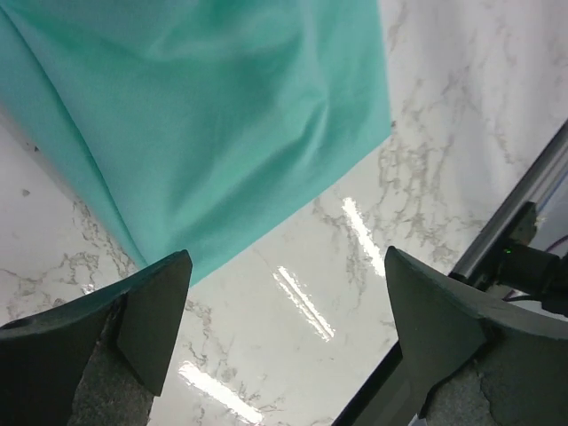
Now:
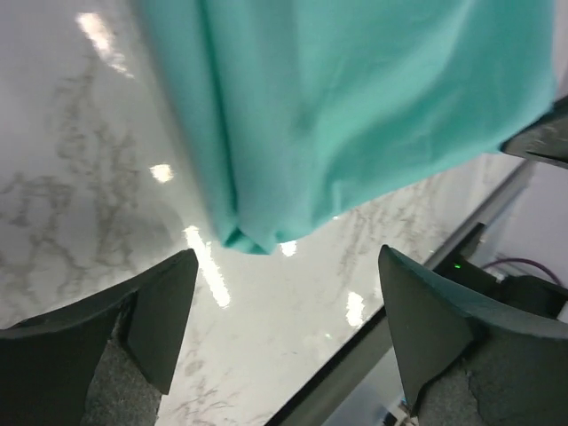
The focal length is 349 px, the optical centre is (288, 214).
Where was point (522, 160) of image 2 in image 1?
[559, 126]
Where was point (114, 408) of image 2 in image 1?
on the gripper
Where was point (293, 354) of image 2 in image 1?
[330, 360]
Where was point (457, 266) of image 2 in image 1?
[507, 251]
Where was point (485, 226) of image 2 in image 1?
[536, 204]
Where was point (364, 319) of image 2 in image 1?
hidden
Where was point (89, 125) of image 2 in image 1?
[97, 217]
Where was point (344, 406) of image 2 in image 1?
hidden
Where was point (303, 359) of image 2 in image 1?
[344, 364]
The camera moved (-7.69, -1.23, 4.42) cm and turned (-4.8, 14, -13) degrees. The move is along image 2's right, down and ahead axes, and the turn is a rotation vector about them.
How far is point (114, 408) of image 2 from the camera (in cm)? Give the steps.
In image 1: it moves with the camera, so can't triangulate
Estimated depth ≈ 8.2 cm
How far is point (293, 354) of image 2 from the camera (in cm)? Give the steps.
In image 1: (330, 360)
Lens distortion: small
Corrected for the turn = (330, 360) rotated by (4.8, -14, 13) degrees = (215, 324)
Parallax in x = 215 - 293 = -78 px
Pixels from centre = 215 - 288 = -73 px
Depth = (focal length * move right - pixels from centre * move ahead) / parallax = (349 * (-7.69) - (-73) * 4.42) / (-78) = (-2683.81 - (-322.66)) / (-78) = -2361.15 / (-78) = 30.3 cm
